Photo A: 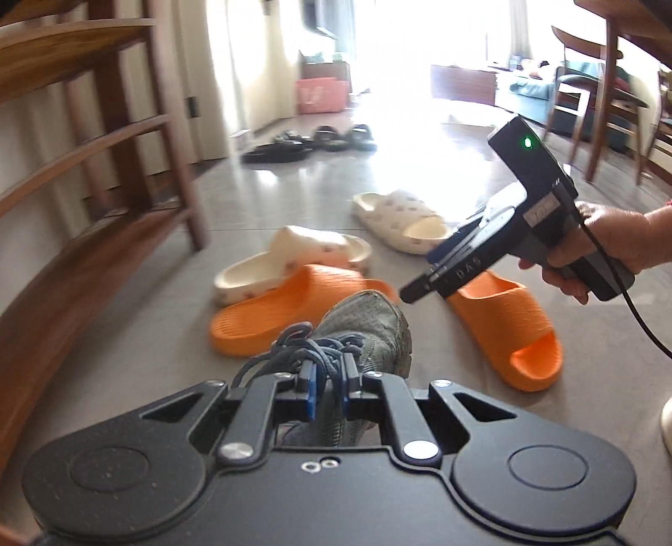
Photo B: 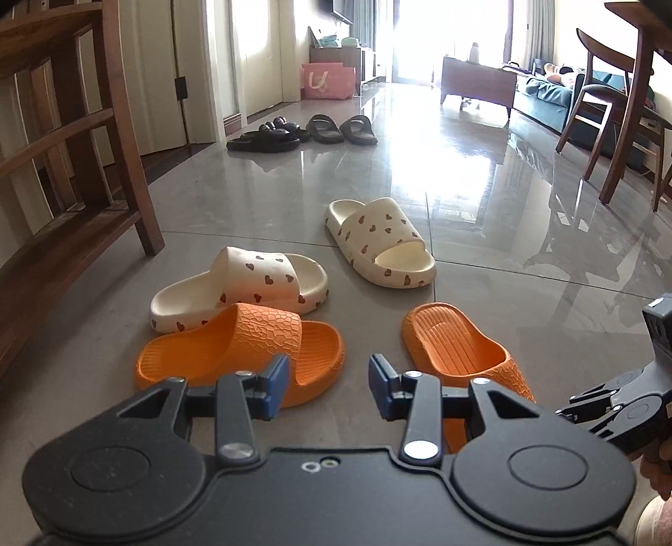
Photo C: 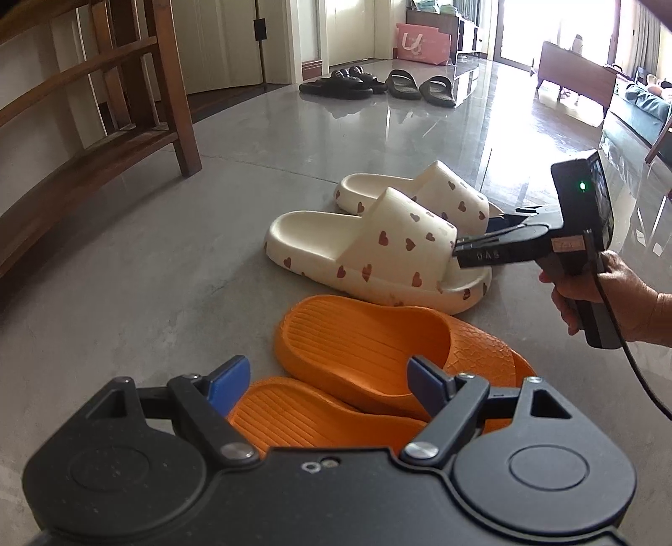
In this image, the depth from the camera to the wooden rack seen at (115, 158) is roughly 0.40 m.
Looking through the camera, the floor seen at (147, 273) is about 0.35 m away.
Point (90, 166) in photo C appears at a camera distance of 0.40 m.
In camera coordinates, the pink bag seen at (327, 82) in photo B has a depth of 1.80 m.
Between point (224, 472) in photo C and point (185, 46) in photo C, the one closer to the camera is point (224, 472) in photo C.
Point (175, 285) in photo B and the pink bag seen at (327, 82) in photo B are 1.99 m apart.
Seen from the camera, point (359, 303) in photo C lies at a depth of 0.29 m.
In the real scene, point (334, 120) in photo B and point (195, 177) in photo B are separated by 0.82 m, point to point.
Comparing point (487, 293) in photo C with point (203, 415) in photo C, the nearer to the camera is point (203, 415) in photo C.
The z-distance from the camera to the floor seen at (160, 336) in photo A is 0.41 m.
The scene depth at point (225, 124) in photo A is 1.13 m.
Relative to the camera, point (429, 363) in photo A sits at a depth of 0.35 m.
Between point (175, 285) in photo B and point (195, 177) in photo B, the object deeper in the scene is point (195, 177) in photo B.
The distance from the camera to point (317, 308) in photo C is 0.29 m.
